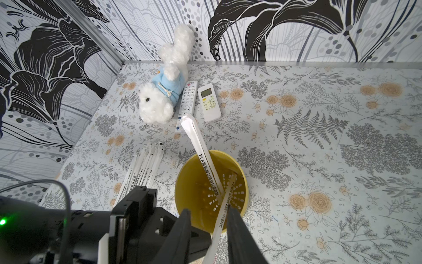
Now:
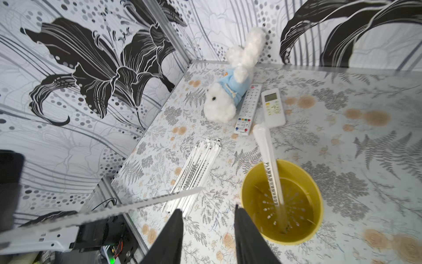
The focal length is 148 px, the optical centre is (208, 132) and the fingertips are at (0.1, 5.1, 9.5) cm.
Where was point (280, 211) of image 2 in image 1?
[221, 199]
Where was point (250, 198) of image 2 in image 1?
[195, 196]
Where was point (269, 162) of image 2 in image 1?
[202, 153]
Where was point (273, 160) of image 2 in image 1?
[205, 150]
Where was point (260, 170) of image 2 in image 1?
[197, 164]
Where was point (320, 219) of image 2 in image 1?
[245, 199]
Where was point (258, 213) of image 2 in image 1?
[204, 209]
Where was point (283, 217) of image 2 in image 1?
[224, 205]
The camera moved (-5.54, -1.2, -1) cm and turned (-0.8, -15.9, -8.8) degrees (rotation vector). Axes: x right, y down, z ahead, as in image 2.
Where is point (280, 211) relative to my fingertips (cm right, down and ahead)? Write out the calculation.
In image 1: (221, 199)
Lens distortion: small
With the camera's turn undone = (221, 199) rotated by (0.8, 15.9, 8.8) degrees = (253, 205)
Disparity in x = 253 − 280 = -27 px
Pixels from centre = 253 − 208 = 45 px
Depth = (focal length × move right − pixels from centre × move ahead) ÷ disparity = (148 × (-5.54) − 45 × (-1)) ÷ (-27) = (-819.92 − (-45)) ÷ (-27) = -774.92 ÷ (-27) = 28.7 cm
Right of the camera ≈ 13.9 cm
Down from the camera ≈ 14.3 cm
From the fingertips = (right, down, depth) − fingertips = (13.9, 14.3, 28.7) − (0.1, 5.1, 9.5) = (13.8, 9.2, 19.2) cm
Between the fingers? no
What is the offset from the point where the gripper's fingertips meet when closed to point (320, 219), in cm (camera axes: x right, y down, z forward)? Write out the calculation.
In image 1: (245, 199)
Lens distortion: small
With the camera's turn undone = (245, 199) rotated by (0.8, 15.9, 8.8) degrees = (280, 212)
Disparity in x = 280 − 320 = -40 px
Pixels from centre = 280 − 208 = 72 px
Depth = (focal length × move right − pixels from centre × move ahead) ÷ disparity = (148 × (-5.54) − 72 × (-1)) ÷ (-40) = (-819.92 − (-72)) ÷ (-40) = -747.92 ÷ (-40) = 18.7 cm
Right of the camera ≈ 14.1 cm
Down from the camera ≈ 10.4 cm
From the fingertips = (right, down, depth) − fingertips = (14.1, 10.4, 18.7) − (0.1, 5.1, 9.5) = (14.0, 5.3, 9.2) cm
Between the fingers? no
